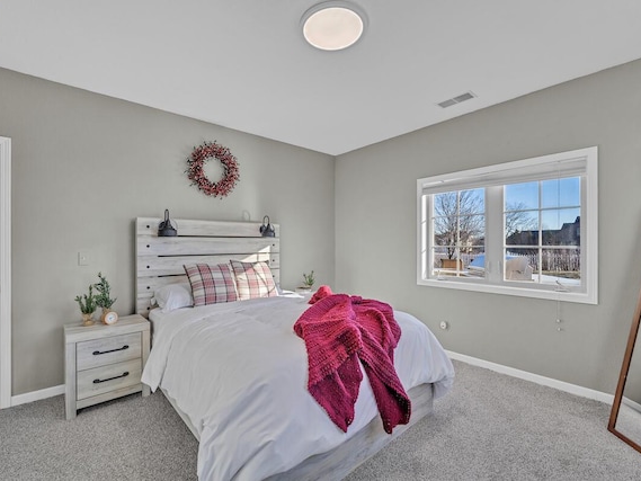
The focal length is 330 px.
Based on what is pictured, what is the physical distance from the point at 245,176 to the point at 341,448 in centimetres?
301

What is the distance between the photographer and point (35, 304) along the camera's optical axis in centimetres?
253

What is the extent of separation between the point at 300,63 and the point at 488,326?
298 cm

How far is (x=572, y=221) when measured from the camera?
2.93 meters

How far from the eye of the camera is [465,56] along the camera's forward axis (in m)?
2.36

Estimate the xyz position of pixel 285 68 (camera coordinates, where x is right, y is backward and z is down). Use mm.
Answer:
(-269, -2464, -1308)

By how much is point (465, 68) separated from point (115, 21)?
2.41 meters

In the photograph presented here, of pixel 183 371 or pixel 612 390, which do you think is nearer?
pixel 183 371

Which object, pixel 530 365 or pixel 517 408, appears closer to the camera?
pixel 517 408

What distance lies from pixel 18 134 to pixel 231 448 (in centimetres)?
285

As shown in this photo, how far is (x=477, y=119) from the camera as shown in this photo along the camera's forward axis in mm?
3387

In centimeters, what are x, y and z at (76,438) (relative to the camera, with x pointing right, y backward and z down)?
(-159, -205, 129)

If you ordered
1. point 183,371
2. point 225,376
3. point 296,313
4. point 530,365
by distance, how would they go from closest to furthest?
1. point 225,376
2. point 183,371
3. point 296,313
4. point 530,365

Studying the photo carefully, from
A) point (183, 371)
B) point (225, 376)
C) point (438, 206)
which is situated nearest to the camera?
point (225, 376)

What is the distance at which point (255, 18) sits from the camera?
76.0 inches

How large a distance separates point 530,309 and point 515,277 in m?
0.34

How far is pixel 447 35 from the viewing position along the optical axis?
2116 mm

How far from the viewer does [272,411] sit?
1.43 m

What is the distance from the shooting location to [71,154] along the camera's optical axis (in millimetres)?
2689

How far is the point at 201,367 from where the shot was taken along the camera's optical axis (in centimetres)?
179

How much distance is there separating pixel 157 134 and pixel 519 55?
314 cm

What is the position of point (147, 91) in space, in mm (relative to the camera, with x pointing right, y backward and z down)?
(-1516, -2786, -1297)

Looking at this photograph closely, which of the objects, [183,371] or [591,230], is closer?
[183,371]
